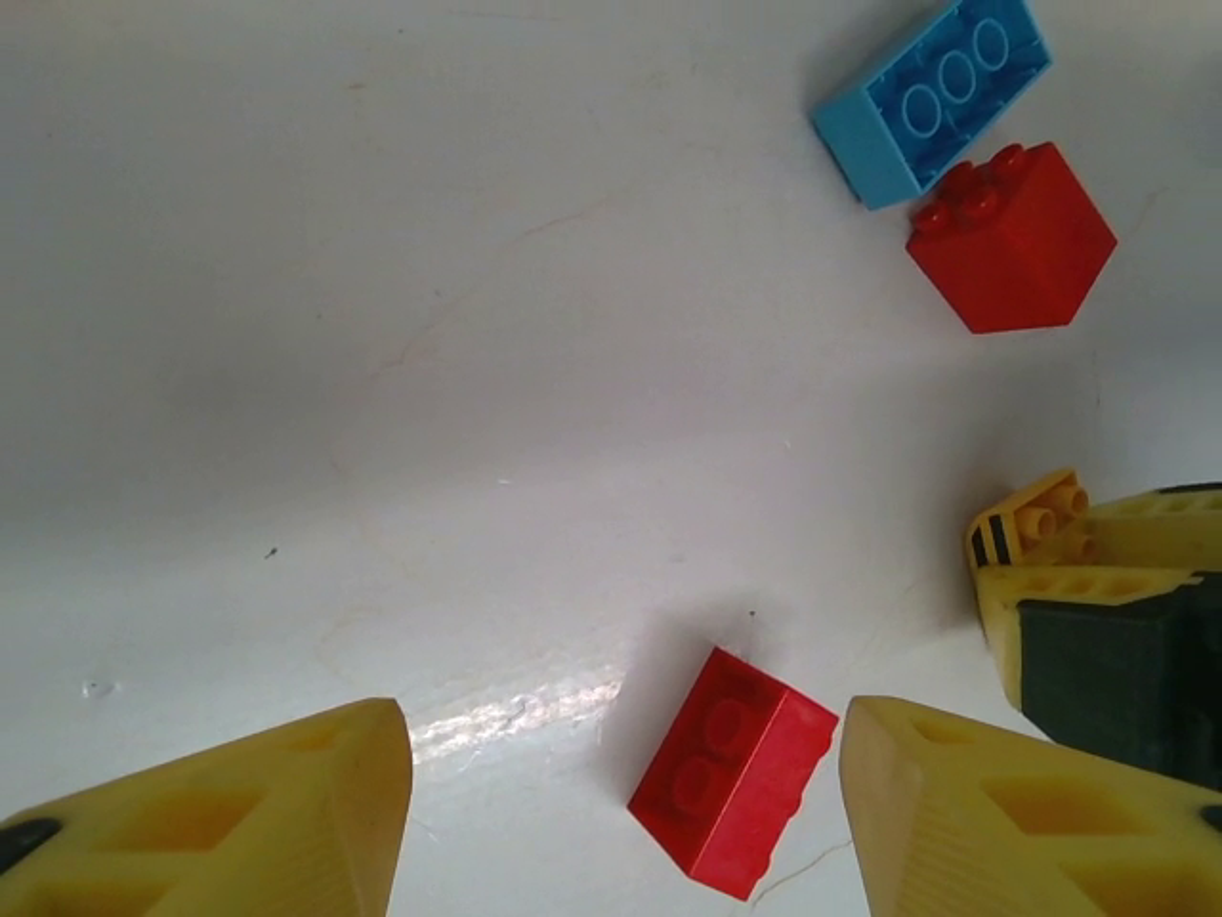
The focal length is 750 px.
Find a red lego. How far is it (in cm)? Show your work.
Pixel: (734, 772)
Opposite edges: (679, 868), (781, 682)
Size in pixels = sqrt((781 - 679)**2 + (868 - 682)**2) = 212 px
Actual size ~ 4.7 cm
Depth = focal length * actual size / size in pixels = 750 * 4.7 / 212 = 16.6 cm
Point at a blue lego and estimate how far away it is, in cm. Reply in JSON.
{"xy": [936, 96], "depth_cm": 19.2}
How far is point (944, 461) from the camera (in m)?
0.231
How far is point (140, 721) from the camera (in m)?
0.146
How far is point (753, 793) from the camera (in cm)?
17.0
